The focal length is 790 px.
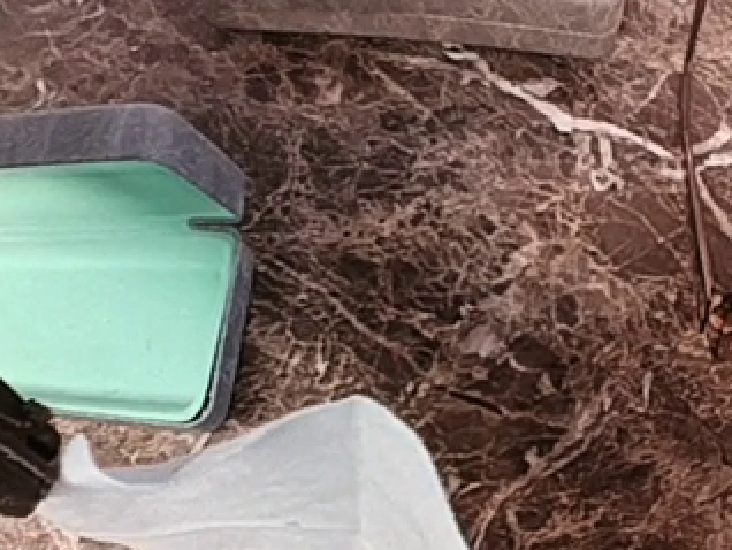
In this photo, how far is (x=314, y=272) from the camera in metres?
0.262

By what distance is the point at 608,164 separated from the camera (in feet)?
0.835

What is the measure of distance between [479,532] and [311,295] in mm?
94

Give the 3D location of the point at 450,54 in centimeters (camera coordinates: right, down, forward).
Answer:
(2.9, -8.2, 28.4)

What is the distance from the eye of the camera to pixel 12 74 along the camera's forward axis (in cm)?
33.3

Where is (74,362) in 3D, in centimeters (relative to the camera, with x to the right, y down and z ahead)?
(-10.4, 2.9, 26.8)

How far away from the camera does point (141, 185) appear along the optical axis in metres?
0.217

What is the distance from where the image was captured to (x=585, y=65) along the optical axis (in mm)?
271

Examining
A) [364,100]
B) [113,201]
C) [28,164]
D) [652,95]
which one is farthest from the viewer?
[364,100]

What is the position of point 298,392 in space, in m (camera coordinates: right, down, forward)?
(-0.022, 0.037, 0.248)

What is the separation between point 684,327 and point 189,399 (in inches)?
6.22

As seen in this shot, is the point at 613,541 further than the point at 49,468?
Yes

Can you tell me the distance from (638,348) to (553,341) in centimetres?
2.6

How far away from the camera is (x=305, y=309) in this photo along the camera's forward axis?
0.846 feet

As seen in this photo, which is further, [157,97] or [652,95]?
[157,97]

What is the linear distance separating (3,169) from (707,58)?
0.772 ft

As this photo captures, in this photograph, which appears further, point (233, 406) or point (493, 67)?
point (493, 67)

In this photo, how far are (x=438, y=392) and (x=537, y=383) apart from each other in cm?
3.0

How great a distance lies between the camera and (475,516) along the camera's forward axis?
222 millimetres

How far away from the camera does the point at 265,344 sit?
0.842 feet

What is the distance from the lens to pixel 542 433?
227mm

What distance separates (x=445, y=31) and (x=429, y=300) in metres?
0.100

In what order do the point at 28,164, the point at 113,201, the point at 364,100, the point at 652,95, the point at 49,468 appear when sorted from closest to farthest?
the point at 49,468
the point at 28,164
the point at 113,201
the point at 652,95
the point at 364,100
